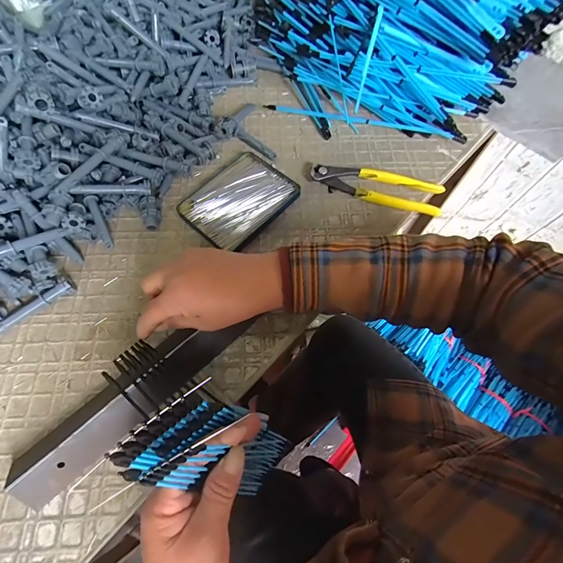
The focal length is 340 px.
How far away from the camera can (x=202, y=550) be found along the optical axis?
21.0 centimetres

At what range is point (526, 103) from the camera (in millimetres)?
480

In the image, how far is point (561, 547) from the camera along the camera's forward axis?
168mm

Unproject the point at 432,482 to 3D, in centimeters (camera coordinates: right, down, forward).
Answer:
(14.8, 19.7, 33.5)

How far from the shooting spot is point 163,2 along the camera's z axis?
478 mm

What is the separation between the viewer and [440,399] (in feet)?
1.67

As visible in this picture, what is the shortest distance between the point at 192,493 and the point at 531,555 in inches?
7.85

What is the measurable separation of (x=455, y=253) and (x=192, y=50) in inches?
18.28

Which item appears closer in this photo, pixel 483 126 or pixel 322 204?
pixel 322 204

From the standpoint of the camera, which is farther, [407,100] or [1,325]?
[407,100]

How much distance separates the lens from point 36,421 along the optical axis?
31.6 cm

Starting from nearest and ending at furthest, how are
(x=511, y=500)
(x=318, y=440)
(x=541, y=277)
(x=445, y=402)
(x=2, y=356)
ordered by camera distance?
(x=511, y=500) → (x=541, y=277) → (x=2, y=356) → (x=445, y=402) → (x=318, y=440)

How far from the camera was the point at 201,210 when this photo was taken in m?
0.41

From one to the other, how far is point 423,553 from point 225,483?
13.7cm

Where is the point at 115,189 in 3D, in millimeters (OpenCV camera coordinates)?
(-193, -107, 391)

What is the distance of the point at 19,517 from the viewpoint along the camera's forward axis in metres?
0.29

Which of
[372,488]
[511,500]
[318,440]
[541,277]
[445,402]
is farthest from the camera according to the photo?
[318,440]

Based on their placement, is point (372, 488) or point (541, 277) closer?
point (541, 277)

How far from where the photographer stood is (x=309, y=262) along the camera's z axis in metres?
0.28

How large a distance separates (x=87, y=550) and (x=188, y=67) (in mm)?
561

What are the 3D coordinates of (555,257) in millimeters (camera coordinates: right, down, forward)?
(200, -17, 248)

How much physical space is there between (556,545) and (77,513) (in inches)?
13.28

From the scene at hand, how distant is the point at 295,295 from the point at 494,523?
19.1 centimetres
